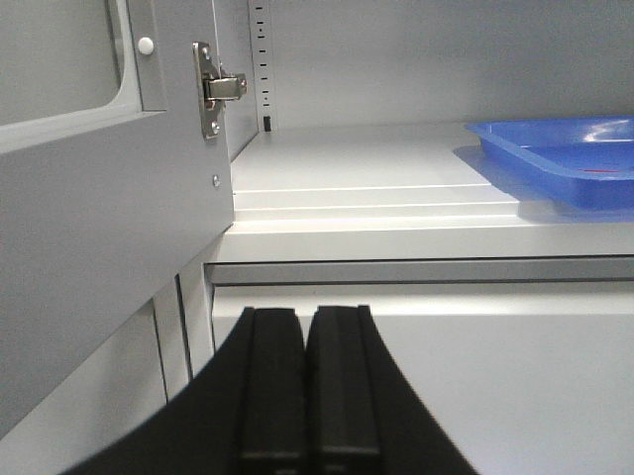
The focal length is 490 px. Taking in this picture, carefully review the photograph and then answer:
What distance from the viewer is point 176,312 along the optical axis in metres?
0.36

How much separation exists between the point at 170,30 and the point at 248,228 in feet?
0.49

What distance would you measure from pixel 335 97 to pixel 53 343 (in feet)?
2.06

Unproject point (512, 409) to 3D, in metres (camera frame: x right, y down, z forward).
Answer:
(0.156, 0.147, 0.374)

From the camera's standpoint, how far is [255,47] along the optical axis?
721mm

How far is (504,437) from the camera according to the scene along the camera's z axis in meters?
0.38

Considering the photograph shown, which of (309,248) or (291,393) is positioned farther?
(309,248)

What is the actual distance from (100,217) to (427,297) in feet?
0.80

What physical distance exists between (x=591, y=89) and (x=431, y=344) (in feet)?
1.86

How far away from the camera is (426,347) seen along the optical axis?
0.37m

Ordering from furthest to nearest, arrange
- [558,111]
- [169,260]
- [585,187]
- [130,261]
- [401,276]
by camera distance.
1. [558,111]
2. [401,276]
3. [585,187]
4. [169,260]
5. [130,261]

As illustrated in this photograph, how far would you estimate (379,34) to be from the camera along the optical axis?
2.357 ft

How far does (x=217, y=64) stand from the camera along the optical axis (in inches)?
13.06

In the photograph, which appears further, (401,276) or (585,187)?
(401,276)

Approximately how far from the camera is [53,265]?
180 mm

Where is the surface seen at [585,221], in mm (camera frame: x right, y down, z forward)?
(192, 3, 340)

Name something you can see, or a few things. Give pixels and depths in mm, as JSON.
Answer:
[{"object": "tray", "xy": [514, 145], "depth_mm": 419}, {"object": "metal hinge", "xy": [218, 88], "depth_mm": 320}]

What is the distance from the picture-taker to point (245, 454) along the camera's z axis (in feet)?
0.22
